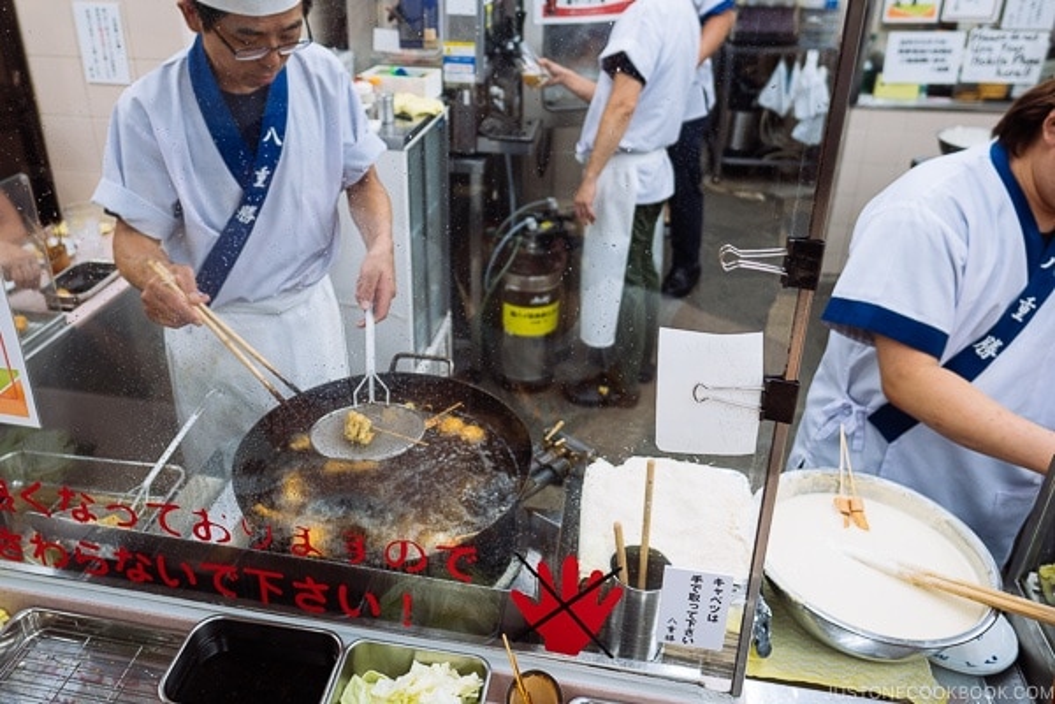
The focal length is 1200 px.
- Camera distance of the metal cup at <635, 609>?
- approximately 1.80 meters
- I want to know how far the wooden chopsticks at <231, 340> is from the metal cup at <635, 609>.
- approximately 0.72 meters
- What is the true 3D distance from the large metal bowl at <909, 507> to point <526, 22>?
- approximately 1.13 meters
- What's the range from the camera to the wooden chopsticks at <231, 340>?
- approximately 1.79 meters
